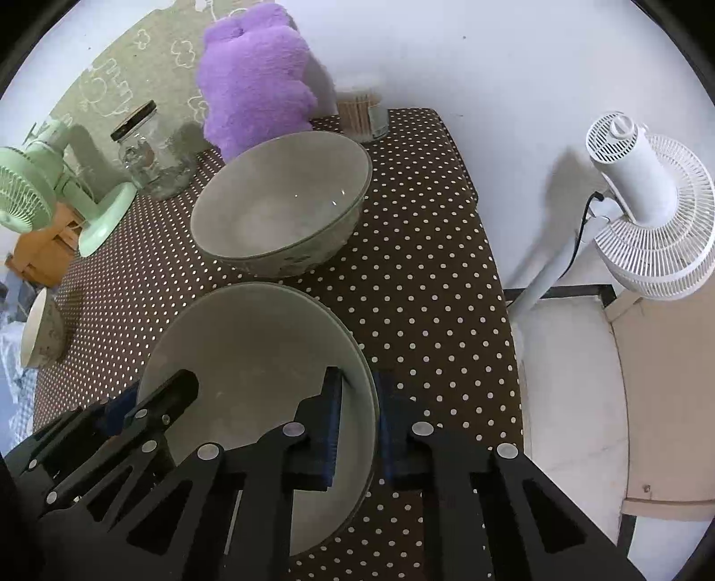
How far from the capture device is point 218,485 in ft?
0.181

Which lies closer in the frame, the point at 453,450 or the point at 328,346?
the point at 453,450

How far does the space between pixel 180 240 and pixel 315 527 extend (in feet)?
0.965

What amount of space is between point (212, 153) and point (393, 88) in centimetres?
28.4

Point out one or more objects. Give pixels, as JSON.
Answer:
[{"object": "glass jar", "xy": [149, 154]}]

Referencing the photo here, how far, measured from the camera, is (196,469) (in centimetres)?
5.6

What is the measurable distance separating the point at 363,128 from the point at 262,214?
0.160 m

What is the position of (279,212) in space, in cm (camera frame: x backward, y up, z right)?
(-20.2, 7.4, -6.1)

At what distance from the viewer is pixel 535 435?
70.7 cm

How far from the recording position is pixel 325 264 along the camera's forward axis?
205mm

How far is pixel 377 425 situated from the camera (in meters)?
0.088

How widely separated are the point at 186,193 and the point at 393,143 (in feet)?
0.895

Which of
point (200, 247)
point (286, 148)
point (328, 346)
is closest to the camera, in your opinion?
point (328, 346)

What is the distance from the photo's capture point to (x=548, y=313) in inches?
33.69

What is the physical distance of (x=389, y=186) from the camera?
0.234 meters

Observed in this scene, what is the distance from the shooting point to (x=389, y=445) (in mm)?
72

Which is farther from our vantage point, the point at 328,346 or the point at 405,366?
the point at 405,366

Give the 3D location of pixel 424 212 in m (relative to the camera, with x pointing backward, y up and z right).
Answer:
(-0.215, 0.078, 0.057)
